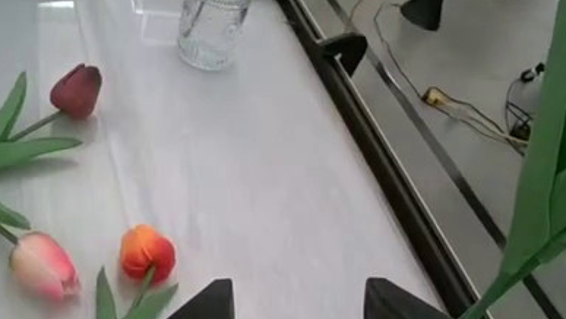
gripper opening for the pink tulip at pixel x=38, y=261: 3cm.
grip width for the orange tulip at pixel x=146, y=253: 4cm.
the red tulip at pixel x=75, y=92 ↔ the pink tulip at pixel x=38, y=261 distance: 16cm.
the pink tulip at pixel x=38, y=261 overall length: 5cm.
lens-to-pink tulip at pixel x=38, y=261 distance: 28cm.
